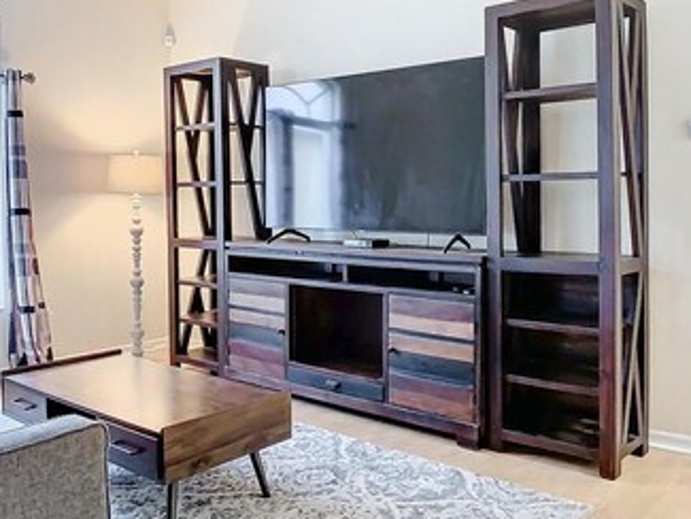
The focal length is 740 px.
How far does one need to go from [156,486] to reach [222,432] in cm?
60

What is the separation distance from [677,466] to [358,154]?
2139 mm

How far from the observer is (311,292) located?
4.17m

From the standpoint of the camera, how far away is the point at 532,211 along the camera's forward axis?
356 cm

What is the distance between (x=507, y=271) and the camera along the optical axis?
3.25 metres

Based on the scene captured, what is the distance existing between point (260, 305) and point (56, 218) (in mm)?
1688

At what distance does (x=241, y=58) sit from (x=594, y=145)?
8.52 ft

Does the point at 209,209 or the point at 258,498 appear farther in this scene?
the point at 209,209

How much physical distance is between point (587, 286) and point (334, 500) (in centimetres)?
151

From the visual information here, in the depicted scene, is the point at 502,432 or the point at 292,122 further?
the point at 292,122

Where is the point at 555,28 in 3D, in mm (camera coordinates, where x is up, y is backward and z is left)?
(1092, -3448, -994)

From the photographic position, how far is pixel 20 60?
4677mm

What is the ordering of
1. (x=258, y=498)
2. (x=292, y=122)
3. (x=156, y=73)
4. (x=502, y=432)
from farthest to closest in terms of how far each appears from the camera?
(x=156, y=73) → (x=292, y=122) → (x=502, y=432) → (x=258, y=498)

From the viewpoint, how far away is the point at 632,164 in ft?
10.5

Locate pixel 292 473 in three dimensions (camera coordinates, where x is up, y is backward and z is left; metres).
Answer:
(-0.86, -3.07, 0.22)

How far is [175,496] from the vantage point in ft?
8.20

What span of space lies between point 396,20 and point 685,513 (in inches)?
111

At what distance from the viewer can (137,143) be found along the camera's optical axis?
5.41 m

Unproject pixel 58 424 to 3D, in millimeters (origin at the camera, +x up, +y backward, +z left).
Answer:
(-383, -1760, 672)

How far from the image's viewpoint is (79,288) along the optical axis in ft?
16.7

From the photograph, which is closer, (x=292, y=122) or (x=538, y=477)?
(x=538, y=477)

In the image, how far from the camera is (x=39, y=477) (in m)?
1.64

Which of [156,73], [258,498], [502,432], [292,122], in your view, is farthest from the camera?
[156,73]
